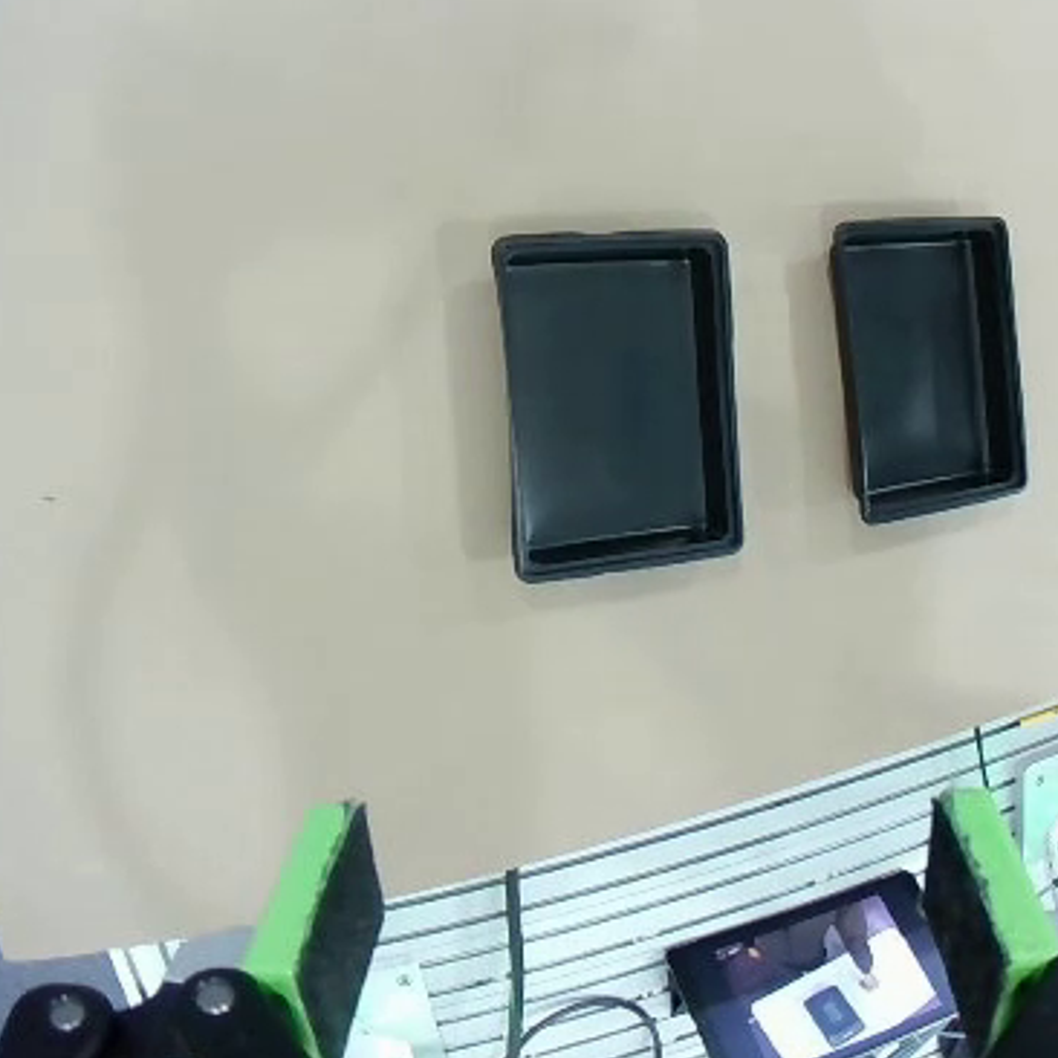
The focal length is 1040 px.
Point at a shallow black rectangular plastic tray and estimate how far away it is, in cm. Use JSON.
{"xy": [614, 319], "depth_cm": 60.1}
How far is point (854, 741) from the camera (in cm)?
70.2
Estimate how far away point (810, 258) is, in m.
0.643
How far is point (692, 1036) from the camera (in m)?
0.851
